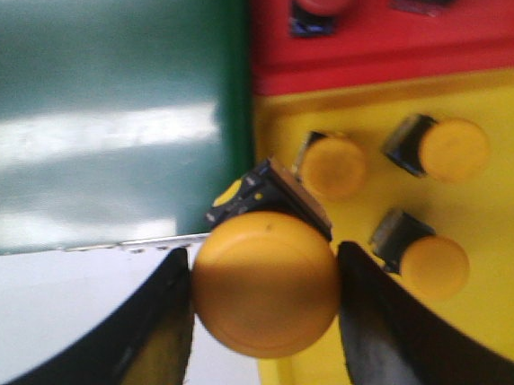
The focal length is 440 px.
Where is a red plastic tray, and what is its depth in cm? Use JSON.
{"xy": [495, 26], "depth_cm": 31.5}
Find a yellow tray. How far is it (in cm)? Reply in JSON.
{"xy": [495, 214], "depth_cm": 32.8}
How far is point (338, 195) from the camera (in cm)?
24.8
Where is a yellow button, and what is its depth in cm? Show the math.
Location: (266, 290)
Opposite edges: (192, 284), (339, 284)
Size in pixels = 339 − 192 = 147 px
Real size ≈ 3.4 cm
Distance = focal length × real size ÷ size in pixels = 440 × 3.4 ÷ 147 = 10.2 cm
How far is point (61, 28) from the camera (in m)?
0.243
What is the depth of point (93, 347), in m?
0.071
